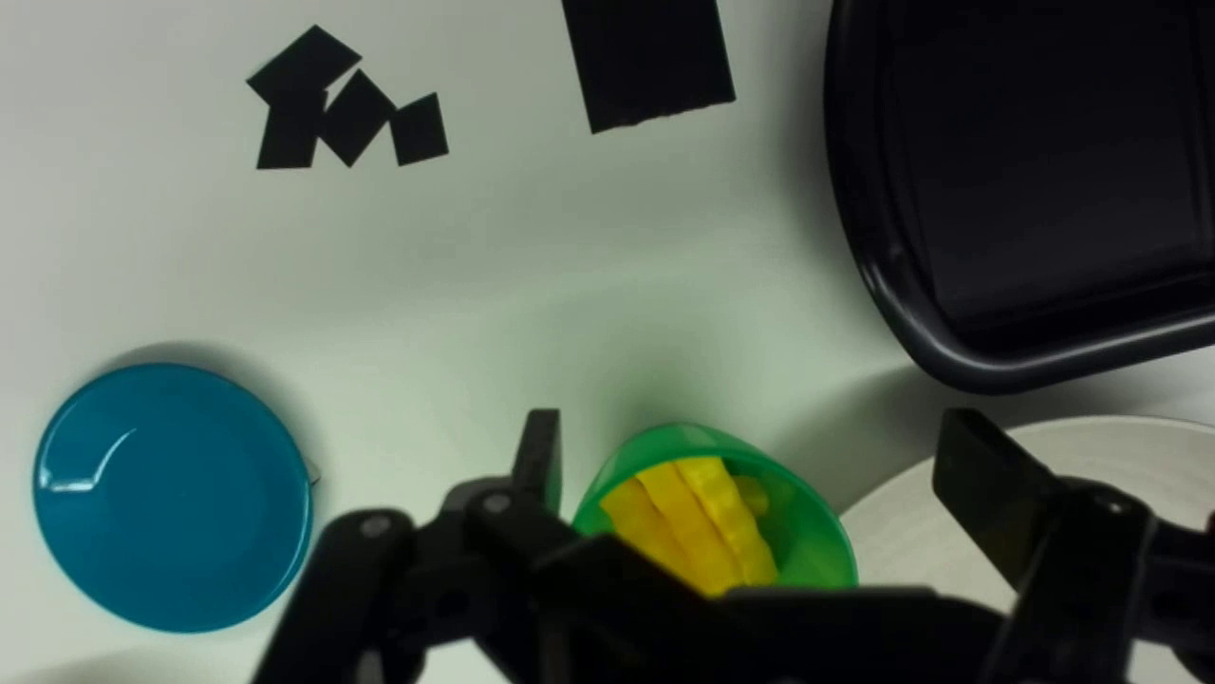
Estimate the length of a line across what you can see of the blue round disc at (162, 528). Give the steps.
Physical size ~ 9.7 cm
Edges: (131, 622), (214, 373)
Size in the image = sqrt((214 - 131)**2 + (622 - 373)**2) = 262 px
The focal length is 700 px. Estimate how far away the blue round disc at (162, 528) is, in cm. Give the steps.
Distance = focal length * physical size / size in the image = 700 * 9.7 / 262 = 25.9 cm
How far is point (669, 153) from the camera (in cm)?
23.7
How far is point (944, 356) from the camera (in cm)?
21.5
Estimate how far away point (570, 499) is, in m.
0.252
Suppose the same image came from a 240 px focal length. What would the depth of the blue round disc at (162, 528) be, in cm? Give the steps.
Distance = focal length * physical size / size in the image = 240 * 9.7 / 262 = 8.9 cm
